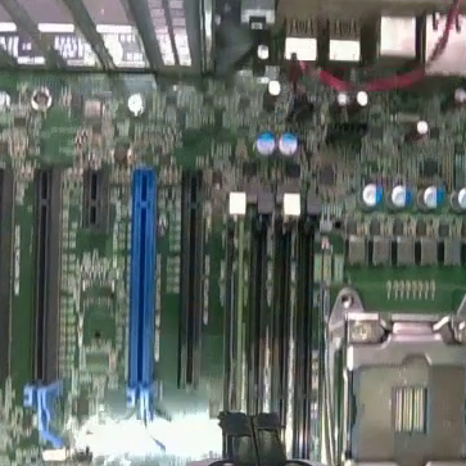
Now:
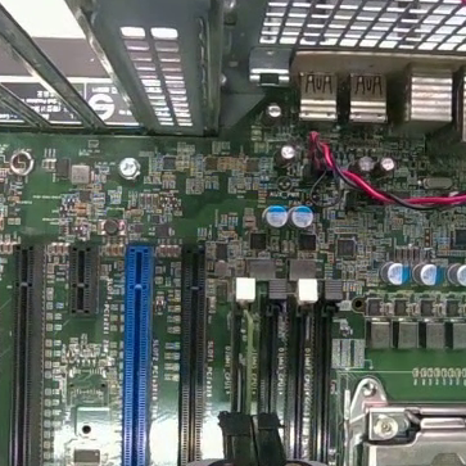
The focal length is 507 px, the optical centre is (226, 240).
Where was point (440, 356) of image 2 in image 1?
[410, 272]
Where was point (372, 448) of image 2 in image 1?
[350, 349]
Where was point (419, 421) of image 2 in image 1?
[391, 327]
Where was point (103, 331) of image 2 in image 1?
[112, 249]
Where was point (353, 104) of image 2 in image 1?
[332, 44]
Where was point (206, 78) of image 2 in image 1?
[202, 6]
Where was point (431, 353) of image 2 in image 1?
[402, 269]
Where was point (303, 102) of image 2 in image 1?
[288, 43]
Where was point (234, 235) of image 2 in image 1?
[228, 163]
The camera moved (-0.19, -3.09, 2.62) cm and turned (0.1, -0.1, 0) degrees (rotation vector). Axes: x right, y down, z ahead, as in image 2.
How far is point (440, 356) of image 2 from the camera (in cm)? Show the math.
Same point in image 1: (410, 272)
Lens distortion: small
Corrected for the turn = (410, 272) rotated by (-0.1, 0.1, 0) degrees = (411, 273)
Disparity in y = 273 - 356 = -83 px
Pixels from centre = 273 - 240 = 33 px
Depth = (focal length × move down - pixels from centre × move ahead) / disparity = (507 × (-3.09) - 33 × 2.62) / (-83) = (-1566.63 - 86.46) / (-83) = -1653.09 / (-83) = 19.9 cm
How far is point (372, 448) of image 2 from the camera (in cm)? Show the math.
Same point in image 1: (350, 349)
Lens distortion: small
Corrected for the turn = (350, 349) rotated by (-0.1, 0.1, 0) degrees = (351, 350)
Disparity in y = 350 - 448 = -98 px
Pixels from centre = 350 - 240 = 110 px
Depth = (focal length × move down - pixels from centre × move ahead) / disparity = (507 × (-3.09) - 110 × 2.62) / (-98) = (-1566.63 - 288.2) / (-98) = -1854.83 / (-98) = 18.9 cm
